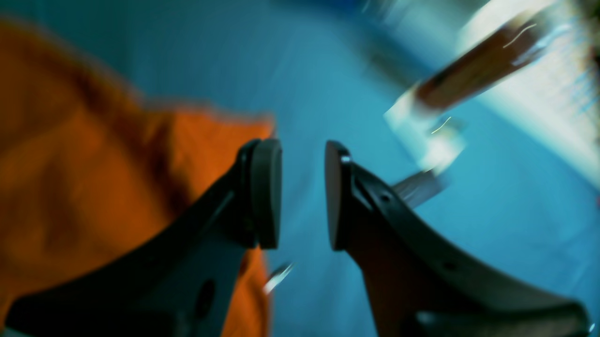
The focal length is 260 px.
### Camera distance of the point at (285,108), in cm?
32.4cm

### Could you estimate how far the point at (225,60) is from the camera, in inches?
12.0in

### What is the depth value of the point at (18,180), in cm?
20.7cm

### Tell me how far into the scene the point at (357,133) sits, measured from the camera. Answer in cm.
36.2cm

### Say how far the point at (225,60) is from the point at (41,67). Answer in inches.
6.6in

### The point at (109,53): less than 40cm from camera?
yes

